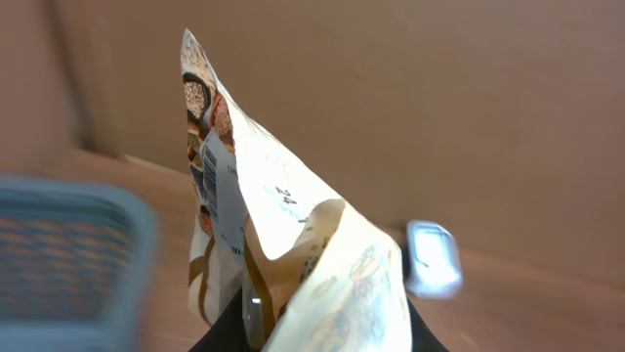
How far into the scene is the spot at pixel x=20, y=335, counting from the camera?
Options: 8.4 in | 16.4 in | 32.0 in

16.4 in

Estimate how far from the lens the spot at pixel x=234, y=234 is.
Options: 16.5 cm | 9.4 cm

9.4 cm

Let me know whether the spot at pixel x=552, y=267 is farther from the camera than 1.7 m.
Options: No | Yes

No

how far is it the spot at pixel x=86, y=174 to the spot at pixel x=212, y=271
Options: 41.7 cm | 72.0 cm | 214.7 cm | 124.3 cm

72.0 cm

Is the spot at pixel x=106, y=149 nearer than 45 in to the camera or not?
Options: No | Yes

Yes

